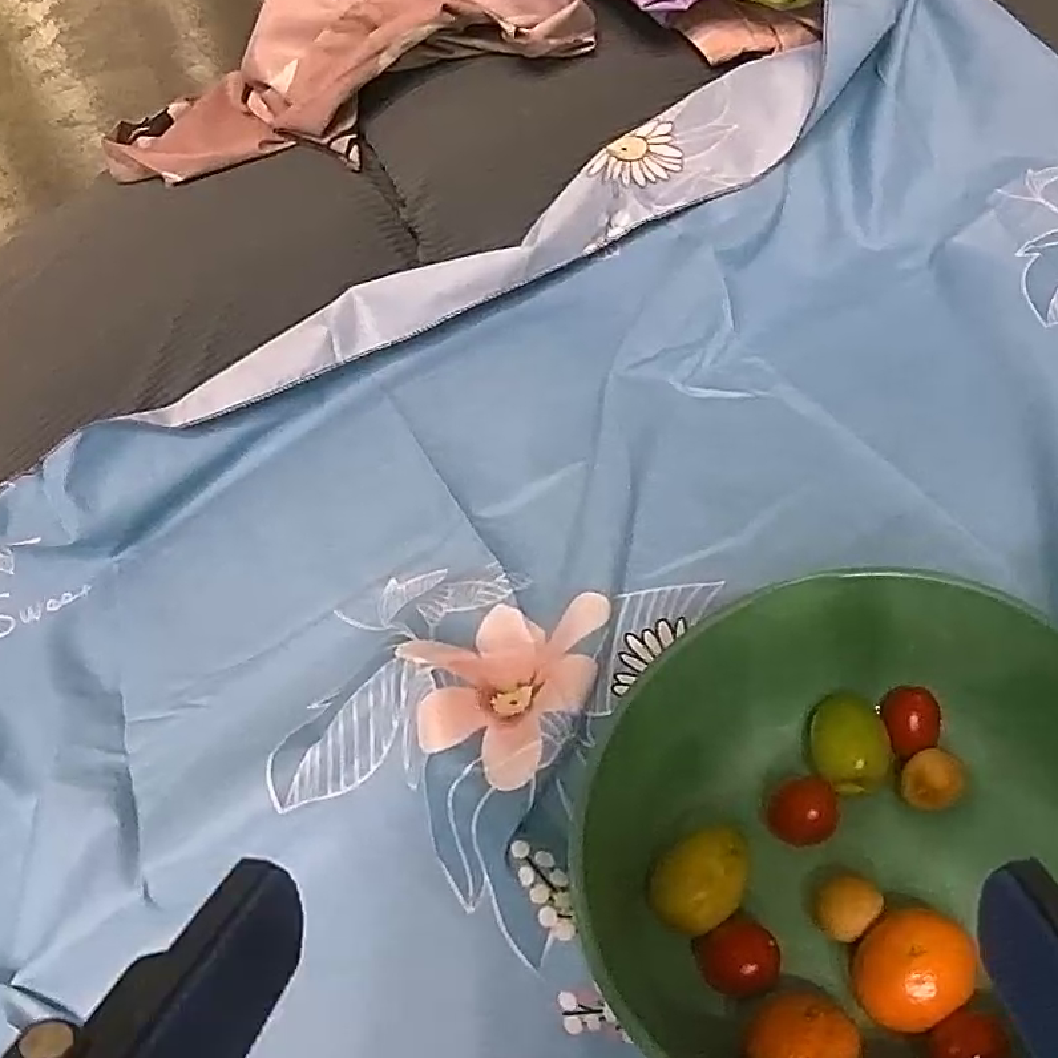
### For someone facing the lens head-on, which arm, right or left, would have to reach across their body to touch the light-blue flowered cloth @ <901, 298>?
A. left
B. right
B.

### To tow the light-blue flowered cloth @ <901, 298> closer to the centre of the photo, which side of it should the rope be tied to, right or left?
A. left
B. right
A.

